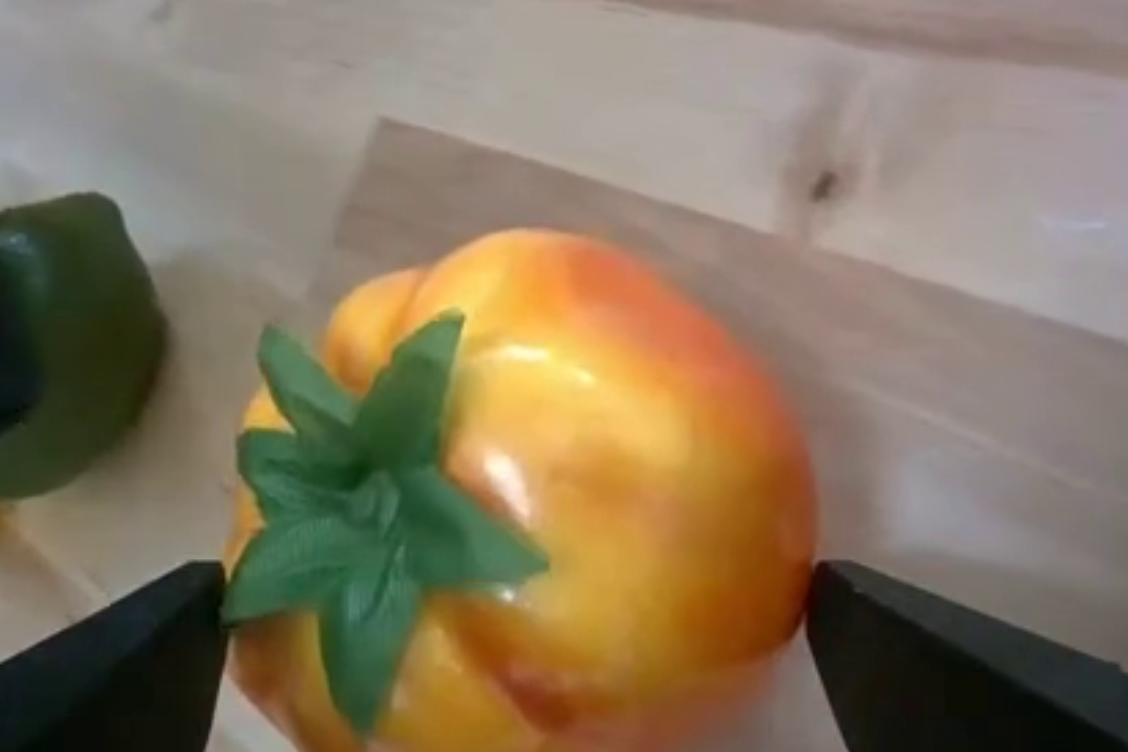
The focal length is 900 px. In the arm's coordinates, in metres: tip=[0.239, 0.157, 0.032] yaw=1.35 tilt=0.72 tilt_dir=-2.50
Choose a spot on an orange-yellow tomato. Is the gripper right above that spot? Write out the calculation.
Orange-yellow tomato: pixel (542, 602)
Going straight down, the gripper lands at: (542, 609)
Gap right in the picture ≈ 0.007 m
Gap up in the picture ≈ 0.002 m
Picture right, in the arm's axes = (cos(yaw), sin(yaw)) = (cos(1.35), sin(1.35)) = (0.219, 0.976)
Picture up, in the arm's axes = (-sin(yaw), cos(yaw)) = (-0.976, 0.219)
Move = gap right × picture right + gap up × picture up = 0.007 × (0.219, 0.976) + 0.002 × (-0.976, 0.219) = (0.000, 0.007) m
New position = tip + move = (0.239, 0.157) + (0.000, 0.007) = (0.239, 0.164) m
Length of the move = √(0.000² + 0.007²) = 0.007 m
Lined up (within 0.02 m)? 0.007 < 0.02, so yes
